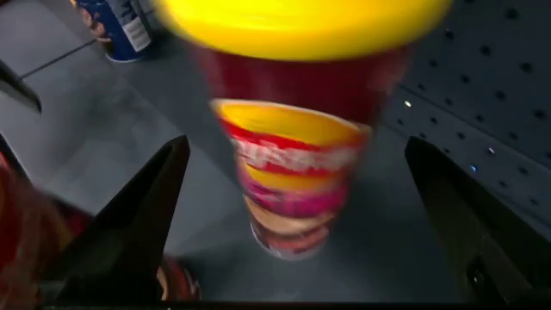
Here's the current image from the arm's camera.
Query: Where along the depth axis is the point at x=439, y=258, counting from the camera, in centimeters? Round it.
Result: 21 centimeters
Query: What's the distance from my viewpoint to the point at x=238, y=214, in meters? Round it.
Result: 0.24 meters
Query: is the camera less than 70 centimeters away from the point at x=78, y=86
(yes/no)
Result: Yes
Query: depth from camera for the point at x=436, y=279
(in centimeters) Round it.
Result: 20 centimeters
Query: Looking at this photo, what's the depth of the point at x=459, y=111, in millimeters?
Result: 219 millimeters
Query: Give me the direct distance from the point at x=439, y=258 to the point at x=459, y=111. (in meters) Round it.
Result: 0.11 meters
